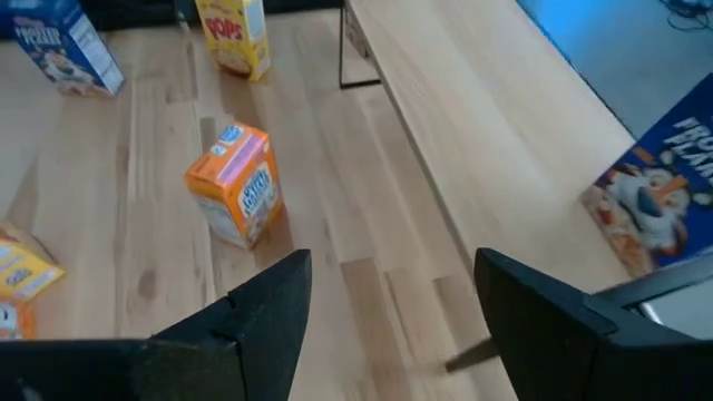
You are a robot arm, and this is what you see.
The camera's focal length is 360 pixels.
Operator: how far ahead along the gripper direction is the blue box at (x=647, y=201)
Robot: I'd say 4.7 in.
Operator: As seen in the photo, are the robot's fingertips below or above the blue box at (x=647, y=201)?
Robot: The robot's fingertips appear below the blue box at (x=647, y=201) in the photo.
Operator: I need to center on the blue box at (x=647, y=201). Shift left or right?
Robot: Easy: right.
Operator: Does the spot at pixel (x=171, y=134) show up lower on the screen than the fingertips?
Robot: No.
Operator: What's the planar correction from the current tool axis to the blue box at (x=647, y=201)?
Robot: You'd move 6.7 in to the right and 1.0 in down.
